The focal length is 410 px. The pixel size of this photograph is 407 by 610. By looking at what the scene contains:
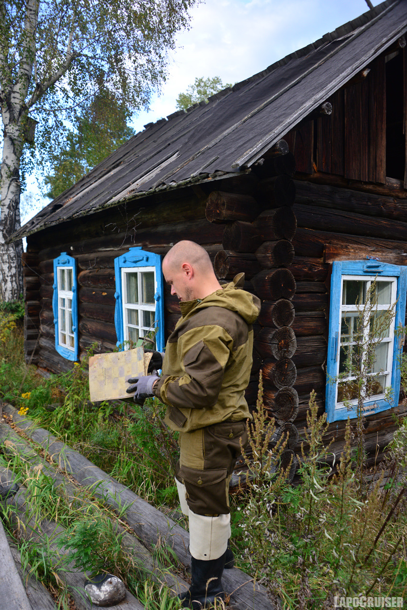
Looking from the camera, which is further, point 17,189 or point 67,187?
point 67,187

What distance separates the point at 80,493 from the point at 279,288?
235 centimetres

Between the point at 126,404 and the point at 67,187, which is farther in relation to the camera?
the point at 67,187

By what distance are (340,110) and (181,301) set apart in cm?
301

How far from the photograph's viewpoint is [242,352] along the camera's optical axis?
2172mm

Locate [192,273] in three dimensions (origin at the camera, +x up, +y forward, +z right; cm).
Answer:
(18, 230, -6)

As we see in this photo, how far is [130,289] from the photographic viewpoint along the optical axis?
5.46m

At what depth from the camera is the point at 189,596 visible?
7.32 ft

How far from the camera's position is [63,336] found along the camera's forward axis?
784 cm

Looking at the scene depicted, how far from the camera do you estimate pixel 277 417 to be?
3678mm

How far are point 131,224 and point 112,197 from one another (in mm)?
619

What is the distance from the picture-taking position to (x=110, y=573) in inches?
95.2

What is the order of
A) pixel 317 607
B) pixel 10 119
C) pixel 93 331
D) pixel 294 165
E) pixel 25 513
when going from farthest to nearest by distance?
1. pixel 10 119
2. pixel 93 331
3. pixel 294 165
4. pixel 25 513
5. pixel 317 607

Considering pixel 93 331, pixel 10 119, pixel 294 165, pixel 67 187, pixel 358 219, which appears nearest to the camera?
pixel 294 165

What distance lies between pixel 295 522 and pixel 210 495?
1.05 m

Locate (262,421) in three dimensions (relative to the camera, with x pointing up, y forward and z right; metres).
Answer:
(-0.65, 2.31, 0.33)

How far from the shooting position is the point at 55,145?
44.9ft

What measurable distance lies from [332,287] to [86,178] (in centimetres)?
600

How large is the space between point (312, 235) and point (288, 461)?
2.11m

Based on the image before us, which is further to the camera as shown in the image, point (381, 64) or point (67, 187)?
point (67, 187)

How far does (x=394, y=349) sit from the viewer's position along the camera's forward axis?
4.71 m

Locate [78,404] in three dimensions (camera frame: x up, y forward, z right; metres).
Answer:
(-1.29, 5.38, -1.62)

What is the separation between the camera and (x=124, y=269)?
5402 mm
